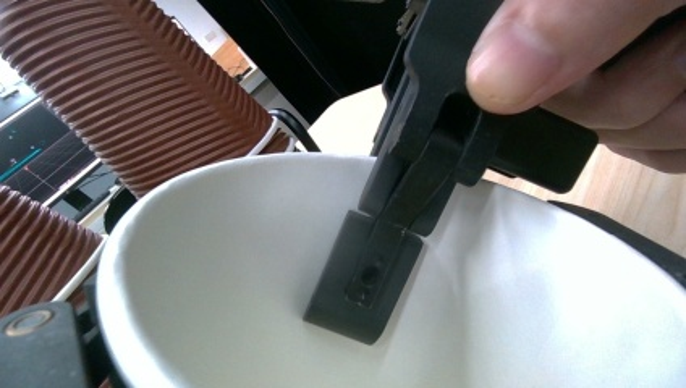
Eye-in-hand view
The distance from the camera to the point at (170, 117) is 155 millimetres.
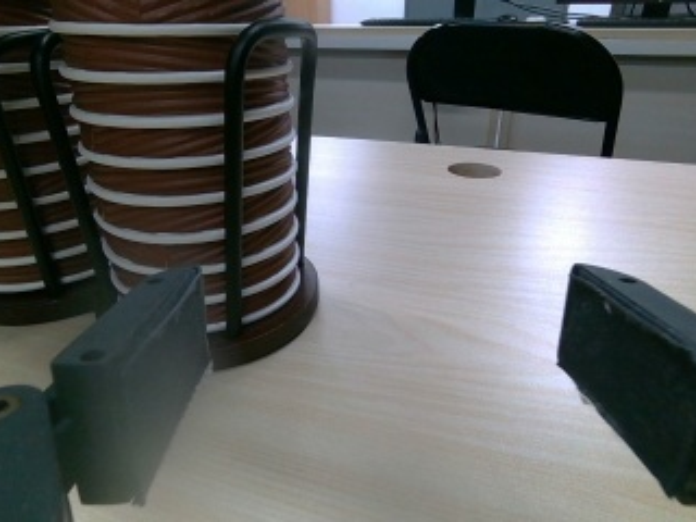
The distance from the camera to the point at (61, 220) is 225 millimetres.
